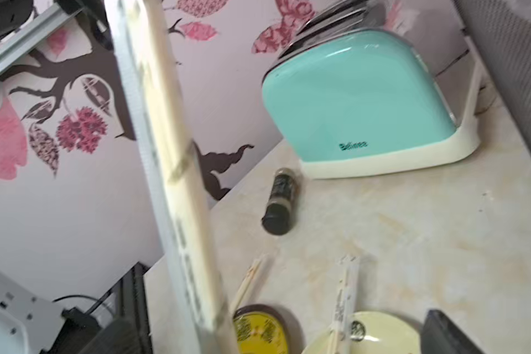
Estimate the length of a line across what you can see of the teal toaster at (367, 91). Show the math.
Real span ≈ 29.5 cm
Endpoints: (264, 104), (478, 78)
Span in the image = √((478 - 264)² + (104 - 78)²) = 216 px
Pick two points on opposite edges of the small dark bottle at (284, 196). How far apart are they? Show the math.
Real span ≈ 10.6 cm
Endpoints: (273, 234), (292, 171)
Span in the image = √((292 - 273)² + (234 - 171)²) = 66 px
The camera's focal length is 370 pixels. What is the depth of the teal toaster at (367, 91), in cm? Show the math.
Distance = focal length · real span / span in the image = 370 · 29.5 / 216 = 50.5 cm
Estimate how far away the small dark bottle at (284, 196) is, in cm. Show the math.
Distance = focal length · real span / span in the image = 370 · 10.6 / 66 = 59.4 cm
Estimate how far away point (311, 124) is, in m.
0.53
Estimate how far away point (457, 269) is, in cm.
36.5
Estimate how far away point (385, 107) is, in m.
0.45
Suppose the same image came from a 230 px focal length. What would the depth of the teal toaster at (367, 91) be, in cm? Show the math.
Distance = focal length · real span / span in the image = 230 · 29.5 / 216 = 31.4 cm
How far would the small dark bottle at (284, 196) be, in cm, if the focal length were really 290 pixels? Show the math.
Distance = focal length · real span / span in the image = 290 · 10.6 / 66 = 46.6 cm
